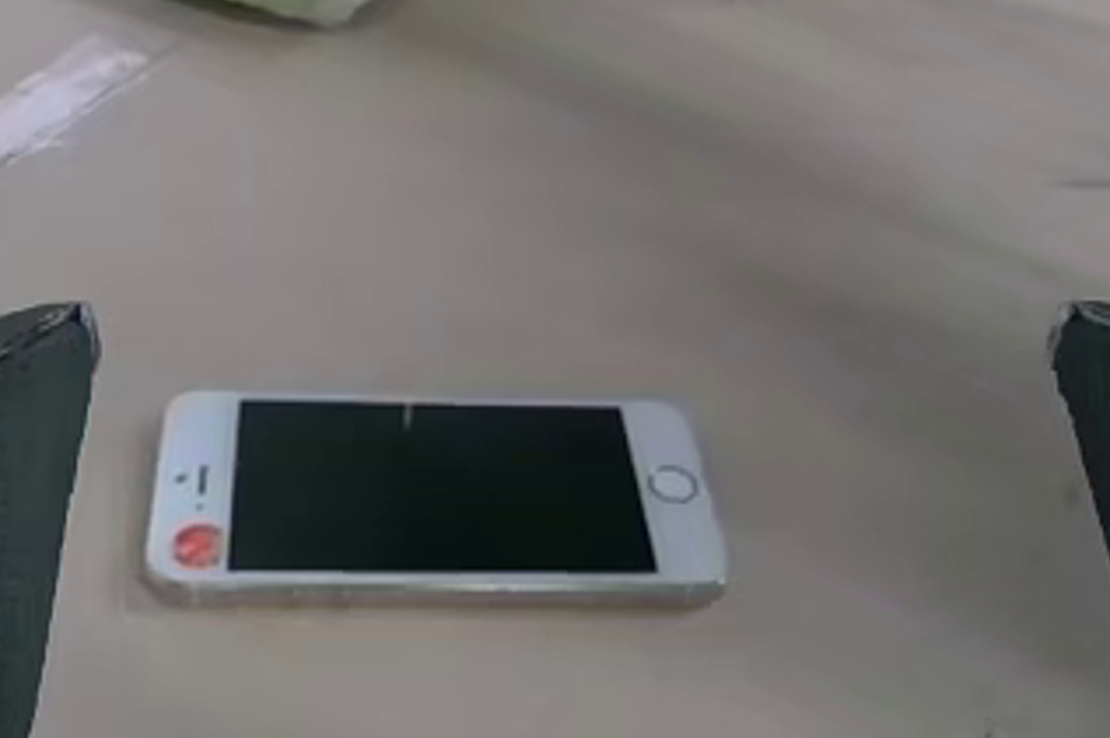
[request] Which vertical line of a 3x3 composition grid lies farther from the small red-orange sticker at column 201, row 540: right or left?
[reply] right
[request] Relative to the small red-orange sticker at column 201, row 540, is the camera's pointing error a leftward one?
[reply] no
